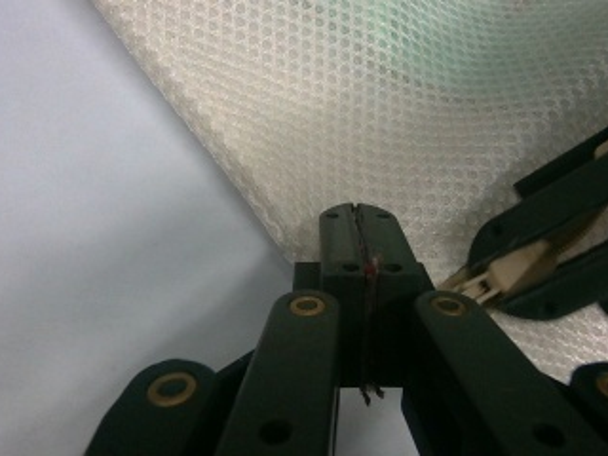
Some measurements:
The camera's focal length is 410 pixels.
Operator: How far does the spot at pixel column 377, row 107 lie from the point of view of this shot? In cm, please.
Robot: 13.3 cm
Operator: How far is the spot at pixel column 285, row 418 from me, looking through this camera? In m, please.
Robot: 0.049 m
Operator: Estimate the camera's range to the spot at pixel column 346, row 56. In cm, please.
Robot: 13.5 cm
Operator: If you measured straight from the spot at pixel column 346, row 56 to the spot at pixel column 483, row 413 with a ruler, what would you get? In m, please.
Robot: 0.117 m
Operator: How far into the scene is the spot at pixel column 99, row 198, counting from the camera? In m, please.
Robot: 0.116 m
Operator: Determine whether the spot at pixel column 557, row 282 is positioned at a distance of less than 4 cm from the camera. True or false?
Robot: false
